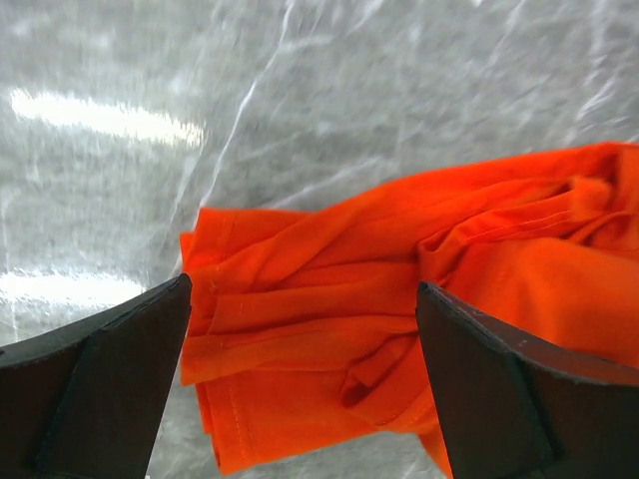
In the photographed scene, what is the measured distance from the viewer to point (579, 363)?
7.3 cm

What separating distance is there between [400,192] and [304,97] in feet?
0.24

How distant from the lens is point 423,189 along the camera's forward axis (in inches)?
8.77

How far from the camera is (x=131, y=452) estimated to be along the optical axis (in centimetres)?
10.3

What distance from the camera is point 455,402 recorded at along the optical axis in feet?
0.35

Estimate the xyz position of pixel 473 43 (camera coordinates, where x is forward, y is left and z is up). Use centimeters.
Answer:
(22.6, -9.1, 11.6)

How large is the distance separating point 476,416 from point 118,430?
0.288 feet

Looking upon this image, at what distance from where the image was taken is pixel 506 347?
0.273 feet

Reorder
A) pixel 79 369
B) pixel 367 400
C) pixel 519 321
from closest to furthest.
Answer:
pixel 79 369 → pixel 519 321 → pixel 367 400

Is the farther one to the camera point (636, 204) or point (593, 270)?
point (636, 204)

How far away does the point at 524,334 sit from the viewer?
9.4cm

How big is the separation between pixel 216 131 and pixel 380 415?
0.17 metres

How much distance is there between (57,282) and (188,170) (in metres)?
0.08

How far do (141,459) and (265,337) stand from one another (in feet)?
0.30

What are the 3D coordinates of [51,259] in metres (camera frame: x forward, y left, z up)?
(0.184, 0.127, -0.009)

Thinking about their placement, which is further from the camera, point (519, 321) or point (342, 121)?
point (342, 121)

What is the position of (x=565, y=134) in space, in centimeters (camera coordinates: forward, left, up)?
(25.3, -16.2, 7.1)

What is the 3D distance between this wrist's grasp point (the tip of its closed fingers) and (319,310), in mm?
58

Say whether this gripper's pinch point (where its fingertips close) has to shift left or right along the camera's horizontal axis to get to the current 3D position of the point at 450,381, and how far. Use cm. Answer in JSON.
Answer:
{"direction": "right", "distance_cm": 4.3}

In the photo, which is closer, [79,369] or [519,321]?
[79,369]

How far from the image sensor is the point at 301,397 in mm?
214

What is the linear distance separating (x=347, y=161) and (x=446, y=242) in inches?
2.76

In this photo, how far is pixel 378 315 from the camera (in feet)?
0.69

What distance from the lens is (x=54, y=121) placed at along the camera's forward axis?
176mm

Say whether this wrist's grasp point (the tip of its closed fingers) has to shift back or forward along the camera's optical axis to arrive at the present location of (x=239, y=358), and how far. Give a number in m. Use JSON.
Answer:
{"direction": "forward", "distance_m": 0.043}

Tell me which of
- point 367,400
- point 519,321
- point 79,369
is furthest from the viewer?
point 367,400

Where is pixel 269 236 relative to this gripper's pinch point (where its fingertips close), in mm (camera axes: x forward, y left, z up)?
(52, 19, 21)
